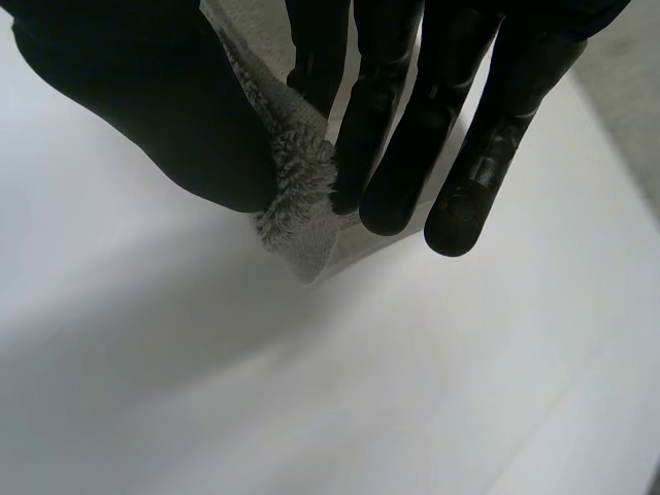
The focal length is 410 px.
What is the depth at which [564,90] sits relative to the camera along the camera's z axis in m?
0.626

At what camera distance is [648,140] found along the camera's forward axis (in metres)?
0.610

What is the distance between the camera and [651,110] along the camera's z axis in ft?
1.959

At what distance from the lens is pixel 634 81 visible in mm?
600

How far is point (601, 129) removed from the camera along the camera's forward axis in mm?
628

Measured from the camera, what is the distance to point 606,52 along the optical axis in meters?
0.615
